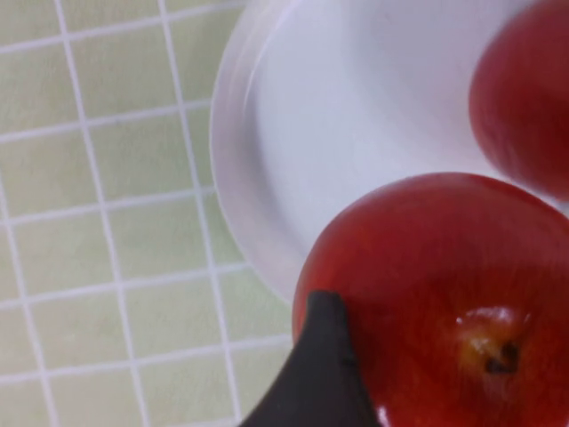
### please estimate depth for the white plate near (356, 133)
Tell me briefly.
Looking through the camera, the white plate near (356, 133) is about 25.3 centimeters away.

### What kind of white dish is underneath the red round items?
Plate

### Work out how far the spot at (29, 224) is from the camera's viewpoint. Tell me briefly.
The distance between the lens and the spot at (29, 224) is 27.0 centimeters.

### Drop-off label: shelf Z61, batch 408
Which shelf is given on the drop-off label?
Shelf Z61

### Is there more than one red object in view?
Yes, two red objects are in view.

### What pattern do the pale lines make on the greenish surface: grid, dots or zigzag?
Grid

